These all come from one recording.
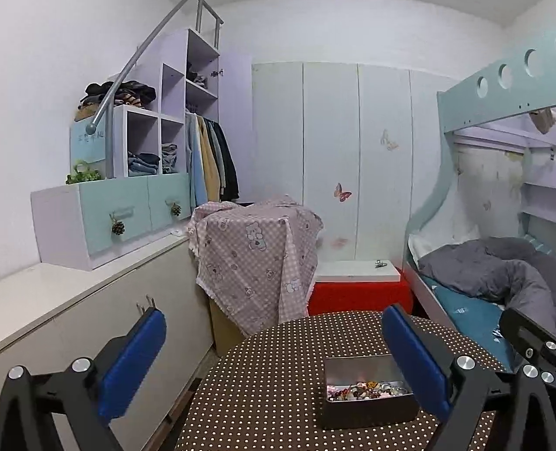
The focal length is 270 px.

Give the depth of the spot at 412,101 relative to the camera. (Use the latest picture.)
1.64 m
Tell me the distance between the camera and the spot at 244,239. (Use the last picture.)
1.24 m
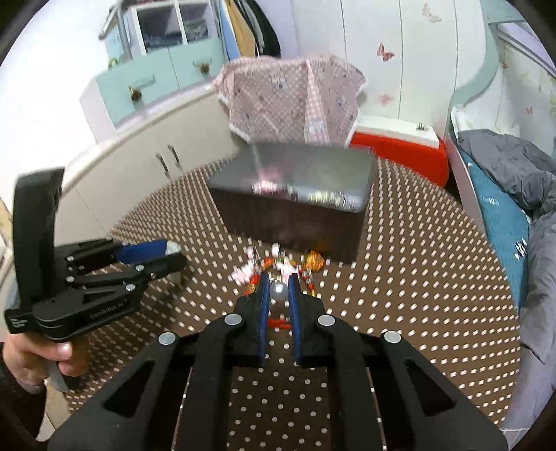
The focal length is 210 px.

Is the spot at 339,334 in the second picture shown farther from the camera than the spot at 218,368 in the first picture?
No
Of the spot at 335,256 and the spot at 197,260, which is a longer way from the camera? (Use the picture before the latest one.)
The spot at 335,256
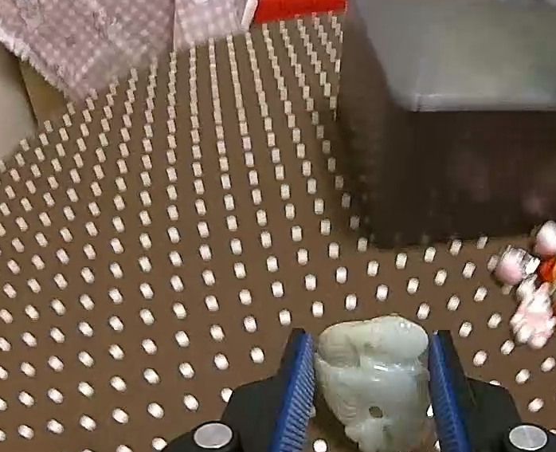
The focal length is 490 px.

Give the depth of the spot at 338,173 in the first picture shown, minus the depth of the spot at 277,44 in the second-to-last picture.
0.76 m
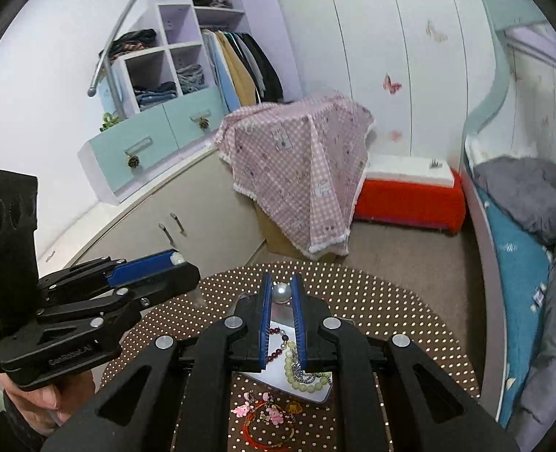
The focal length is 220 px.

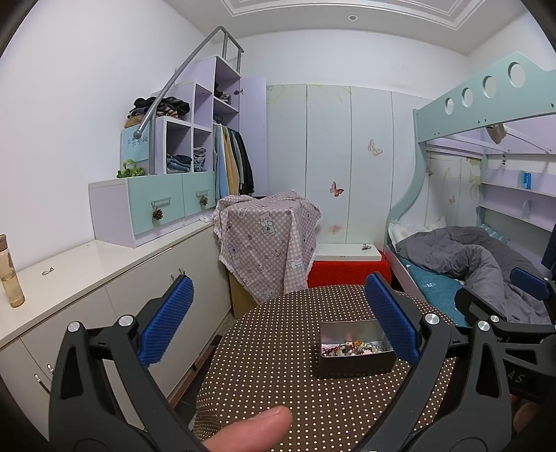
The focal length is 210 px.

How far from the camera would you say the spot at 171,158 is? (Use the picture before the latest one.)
0.90 m
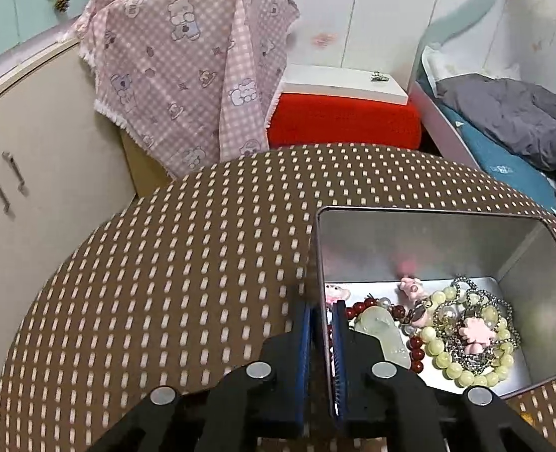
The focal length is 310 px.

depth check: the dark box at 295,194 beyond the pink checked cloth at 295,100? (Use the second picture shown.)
No
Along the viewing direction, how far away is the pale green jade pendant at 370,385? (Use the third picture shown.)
0.12 m
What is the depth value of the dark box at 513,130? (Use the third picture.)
0.14 m
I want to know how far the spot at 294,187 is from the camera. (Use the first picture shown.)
1.90 m
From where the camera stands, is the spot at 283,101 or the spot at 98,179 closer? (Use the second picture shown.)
The spot at 98,179
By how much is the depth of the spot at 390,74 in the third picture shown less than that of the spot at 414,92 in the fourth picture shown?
0.87 m
